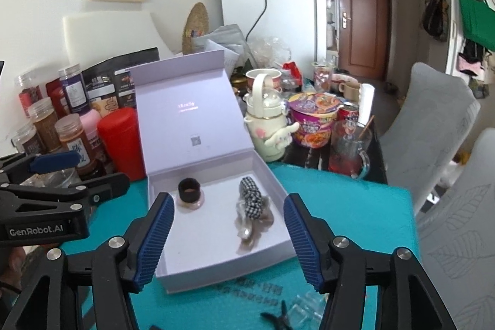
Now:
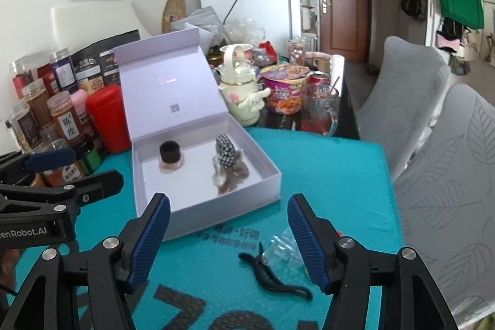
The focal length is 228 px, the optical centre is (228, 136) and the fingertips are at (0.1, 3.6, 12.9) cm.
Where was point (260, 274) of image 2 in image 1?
out of view
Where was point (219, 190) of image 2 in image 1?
[242, 241]
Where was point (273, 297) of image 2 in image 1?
out of view
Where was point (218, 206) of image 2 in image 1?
[240, 256]
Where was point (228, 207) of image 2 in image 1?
[250, 258]
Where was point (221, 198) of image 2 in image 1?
[243, 248]
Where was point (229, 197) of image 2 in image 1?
[253, 247]
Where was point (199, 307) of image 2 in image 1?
out of view
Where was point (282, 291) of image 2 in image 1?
out of view
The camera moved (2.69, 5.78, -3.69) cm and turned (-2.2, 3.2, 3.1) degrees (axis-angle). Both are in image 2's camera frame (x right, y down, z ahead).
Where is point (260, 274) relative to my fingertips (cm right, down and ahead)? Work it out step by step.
In image 1: out of view, so can't triangulate
Estimated depth ≈ 24.4 cm
Right of the camera ≈ 3.9 cm
Down from the camera ≈ 17.1 cm
Offset = (right, down, depth) - fingertips = (3.9, 17.1, 24.4) - (0.1, 3.6, 12.9) = (3.8, 13.5, 11.5) cm
Would the fingertips close on that exact spot? no
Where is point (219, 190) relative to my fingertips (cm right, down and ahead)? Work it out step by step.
In image 1: (242, 241)
Lens distortion: too large to triangulate
Estimated depth ≈ 36.8 cm
Right of the camera ≈ -1.6 cm
Down from the camera ≈ 8.9 cm
Offset = (right, down, depth) - fingertips = (-1.6, 8.9, 36.8) - (0.1, 3.6, 12.9) = (-1.7, 5.3, 23.9) cm
Would the fingertips close on that exact spot? no
